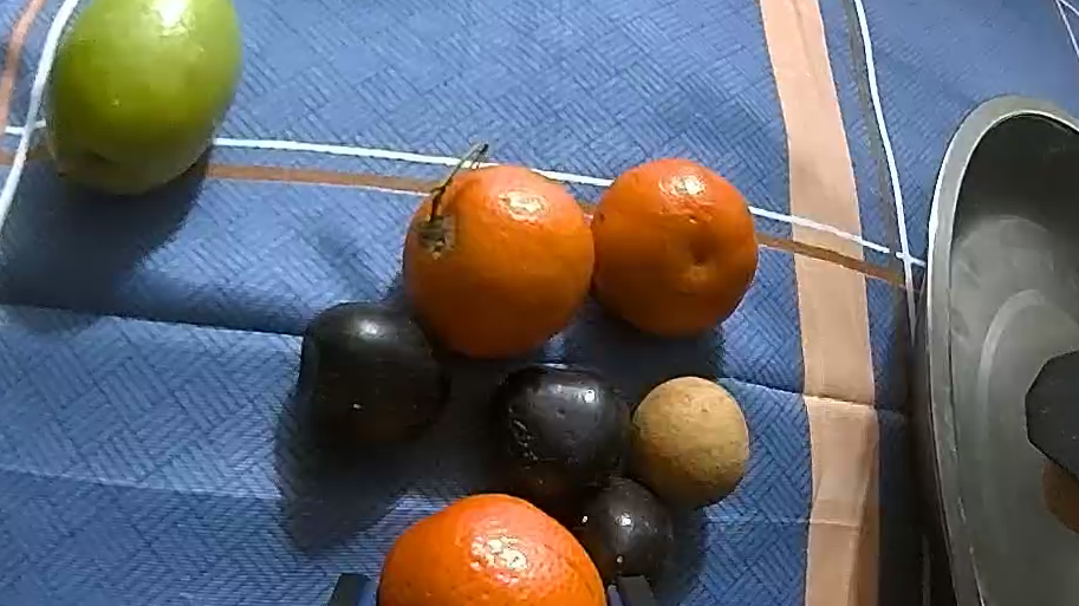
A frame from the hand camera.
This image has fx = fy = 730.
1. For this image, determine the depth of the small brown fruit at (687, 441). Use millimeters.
132 mm
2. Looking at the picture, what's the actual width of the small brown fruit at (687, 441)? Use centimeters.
2.5 cm
